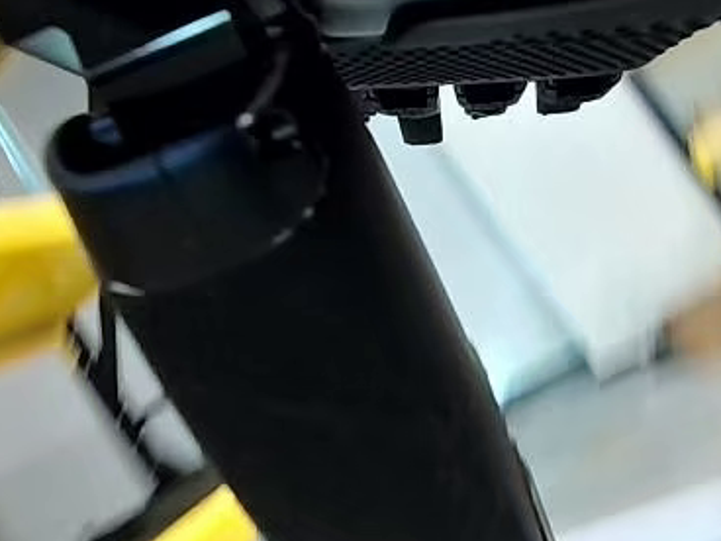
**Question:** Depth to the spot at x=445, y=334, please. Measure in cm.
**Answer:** 7.7 cm

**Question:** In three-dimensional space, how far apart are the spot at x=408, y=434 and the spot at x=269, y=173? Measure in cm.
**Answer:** 3.6 cm

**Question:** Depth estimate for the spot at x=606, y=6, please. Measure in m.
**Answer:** 0.060 m

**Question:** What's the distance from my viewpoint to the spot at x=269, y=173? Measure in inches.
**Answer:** 2.4 in

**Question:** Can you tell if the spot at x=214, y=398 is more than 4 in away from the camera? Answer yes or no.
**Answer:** No

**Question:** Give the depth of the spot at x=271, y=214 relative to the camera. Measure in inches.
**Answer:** 2.5 in

